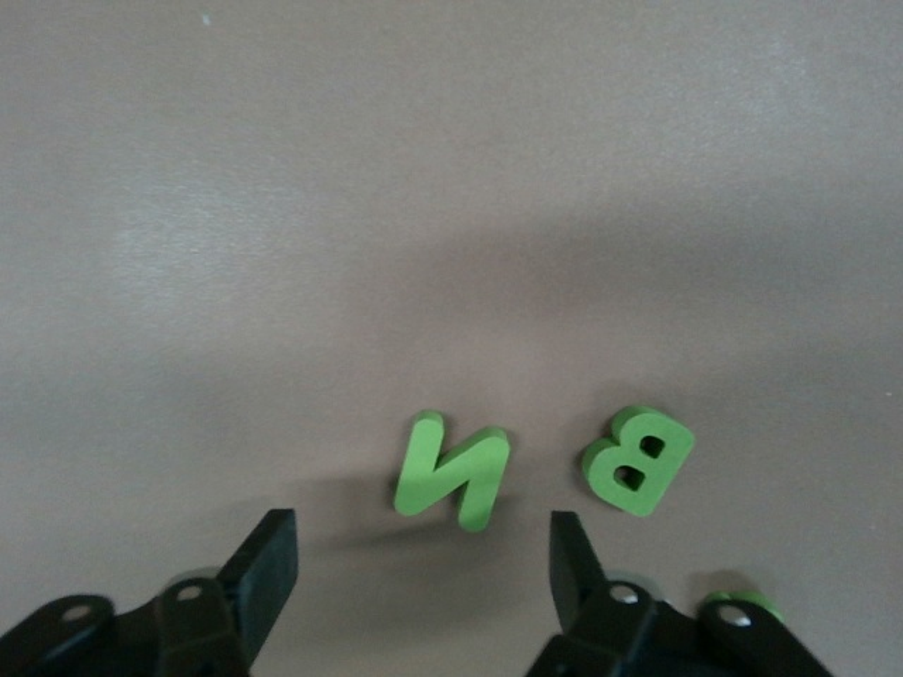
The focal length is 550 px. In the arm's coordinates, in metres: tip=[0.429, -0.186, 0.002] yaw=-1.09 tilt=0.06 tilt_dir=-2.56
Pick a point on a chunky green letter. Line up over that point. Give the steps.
Chunky green letter: at (471, 466)
Going straight down, the gripper lands at: (424, 529)
Offset right in the picture ≈ 0.015 m
Offset up in the picture ≈ 0.025 m
Picture right, in the arm's axes = (cos(yaw), sin(yaw)) = (cos(-1.09), sin(-1.09)) = (0.462, -0.887)
Picture up, in the arm's axes = (-sin(yaw), cos(yaw)) = (0.887, 0.462)
Move = offset right * picture right + offset up * picture up = 0.015 * (0.462, -0.887) + 0.025 * (0.887, 0.462) = (0.029, -0.002) m
Target = tip + move = (0.429, -0.186) + (0.029, -0.002) = (0.458, -0.188) m
Length of the move = sqrt(0.029^2 + (-0.002)^2) = 0.029 m
Lined up before moving (within 0.02 m)? 0.029 >= 0.02, so no
